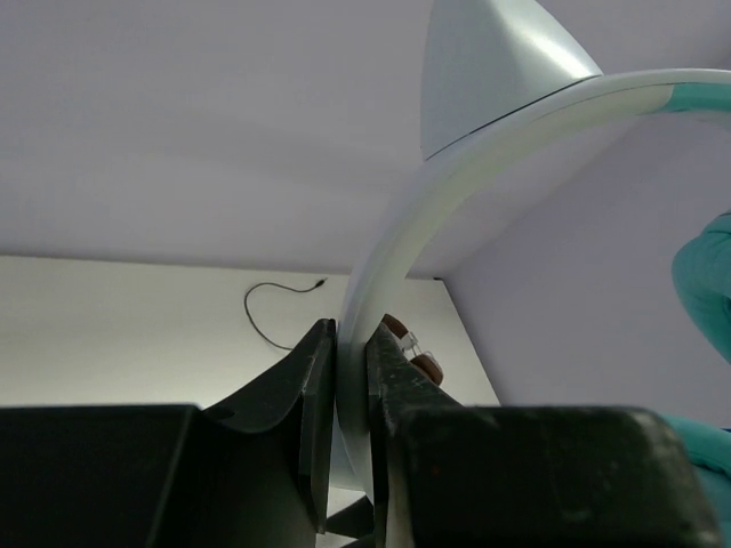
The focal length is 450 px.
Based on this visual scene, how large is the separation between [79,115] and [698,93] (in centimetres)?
50.9

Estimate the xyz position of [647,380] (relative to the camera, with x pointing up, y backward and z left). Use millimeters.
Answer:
(-183, -806, -507)

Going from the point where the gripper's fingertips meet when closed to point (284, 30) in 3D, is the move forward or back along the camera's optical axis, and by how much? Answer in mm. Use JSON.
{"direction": "forward", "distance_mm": 286}

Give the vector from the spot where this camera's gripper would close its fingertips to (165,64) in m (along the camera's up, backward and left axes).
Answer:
(0.223, -0.274, 0.189)

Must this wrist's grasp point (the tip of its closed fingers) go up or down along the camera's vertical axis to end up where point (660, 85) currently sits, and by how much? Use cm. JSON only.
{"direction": "up", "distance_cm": 6.3}

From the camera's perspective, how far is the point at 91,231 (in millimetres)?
586

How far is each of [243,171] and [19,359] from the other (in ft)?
1.131

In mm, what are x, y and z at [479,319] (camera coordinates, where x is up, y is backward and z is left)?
(-93, -1081, -267)

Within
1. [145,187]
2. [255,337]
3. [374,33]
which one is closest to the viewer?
[374,33]

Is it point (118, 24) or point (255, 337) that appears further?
point (255, 337)

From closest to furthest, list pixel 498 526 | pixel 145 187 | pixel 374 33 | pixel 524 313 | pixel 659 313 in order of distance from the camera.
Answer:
pixel 498 526 → pixel 374 33 → pixel 145 187 → pixel 659 313 → pixel 524 313

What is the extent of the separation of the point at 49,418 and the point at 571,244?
0.990 meters

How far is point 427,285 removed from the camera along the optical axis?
1096 millimetres

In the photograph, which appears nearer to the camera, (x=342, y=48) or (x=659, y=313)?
(x=342, y=48)

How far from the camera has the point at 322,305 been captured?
0.853 meters

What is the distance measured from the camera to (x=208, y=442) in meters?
0.042

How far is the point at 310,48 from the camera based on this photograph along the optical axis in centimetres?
46.3

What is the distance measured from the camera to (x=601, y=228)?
87.1cm

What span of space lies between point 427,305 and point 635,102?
0.954 meters

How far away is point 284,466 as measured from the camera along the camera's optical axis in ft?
0.204

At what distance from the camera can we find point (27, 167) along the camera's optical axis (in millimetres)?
470

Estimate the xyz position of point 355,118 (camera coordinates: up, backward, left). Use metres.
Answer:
(0.208, -0.572, 0.017)

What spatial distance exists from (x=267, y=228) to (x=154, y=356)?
253mm

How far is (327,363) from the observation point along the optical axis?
110 mm

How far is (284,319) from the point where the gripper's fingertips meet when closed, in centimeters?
64.8

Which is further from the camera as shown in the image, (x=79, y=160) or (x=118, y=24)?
(x=79, y=160)

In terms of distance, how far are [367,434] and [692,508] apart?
0.102 meters
